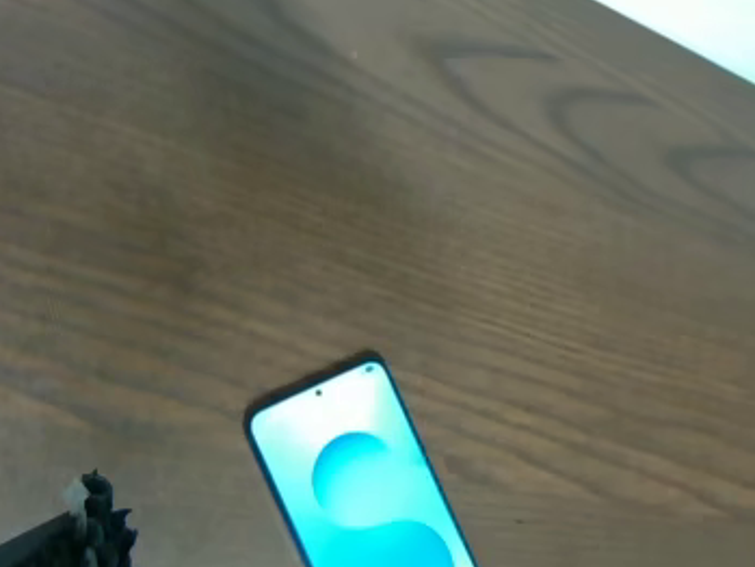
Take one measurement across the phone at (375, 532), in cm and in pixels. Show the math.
Actual span ≈ 7.3 cm
Opposite edges: (306, 564), (446, 501)
Apparent span = √((446 − 306)² + (564 − 501)²) = 154 px
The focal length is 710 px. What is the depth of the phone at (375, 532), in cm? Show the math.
Distance from the camera = focal length × actual span / apparent span = 710 × 7.3 / 154 = 33.7 cm
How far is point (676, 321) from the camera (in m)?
0.473
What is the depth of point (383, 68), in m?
0.404
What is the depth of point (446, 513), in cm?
34.9
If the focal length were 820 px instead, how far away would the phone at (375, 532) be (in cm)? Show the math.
Distance from the camera = focal length × actual span / apparent span = 820 × 7.3 / 154 = 38.9 cm
